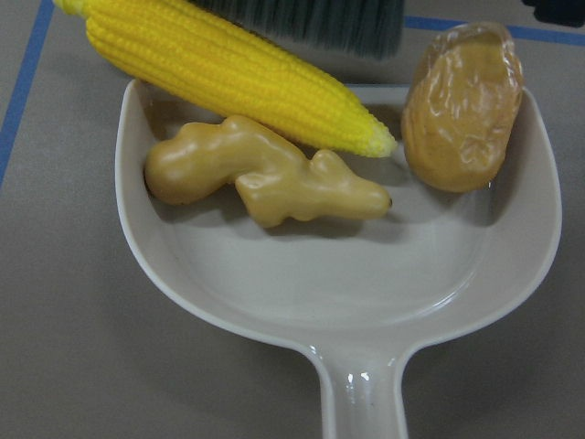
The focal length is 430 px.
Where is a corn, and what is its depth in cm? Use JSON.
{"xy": [171, 45], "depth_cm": 22.7}
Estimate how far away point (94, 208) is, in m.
0.246
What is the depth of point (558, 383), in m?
0.229
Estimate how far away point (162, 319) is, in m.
0.230
